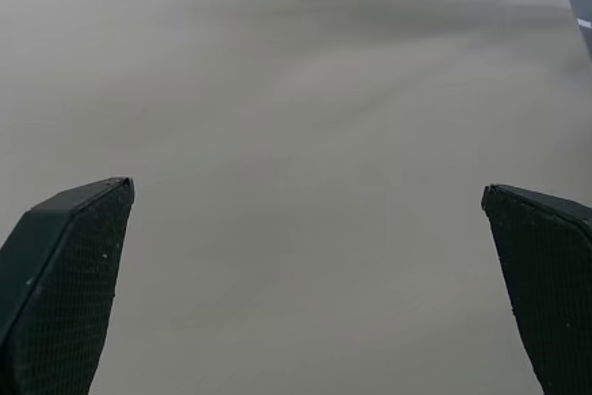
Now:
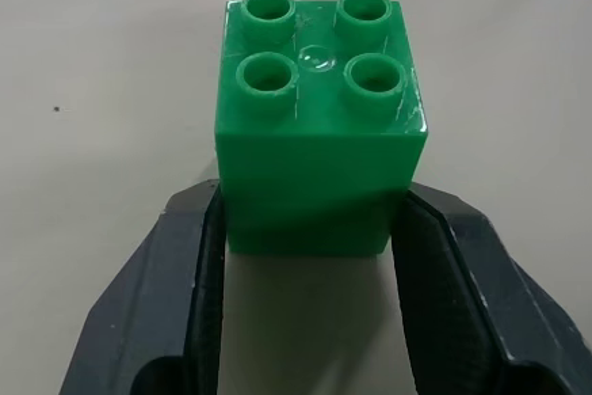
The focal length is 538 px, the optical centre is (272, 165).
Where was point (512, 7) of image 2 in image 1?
[411, 112]
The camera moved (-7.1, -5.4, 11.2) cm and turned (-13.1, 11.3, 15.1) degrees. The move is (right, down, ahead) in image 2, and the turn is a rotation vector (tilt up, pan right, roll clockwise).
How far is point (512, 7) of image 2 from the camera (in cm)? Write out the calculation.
In image 1: (411, 112)
Lens distortion: small
Corrected for the turn = (411, 112) rotated by (13.1, -11.3, -15.1) degrees = (272, -35)
Parallax in x = 272 - 512 = -240 px
Pixels from centre = 272 - 272 = 0 px
Depth = (focal length × move right - pixels from centre × move ahead) / parallax = (538 × (-7.1) - 0 × 11.2) / (-240) = (-3819.8 - 0) / (-240) = -3819.8 / (-240) = 15.9 cm
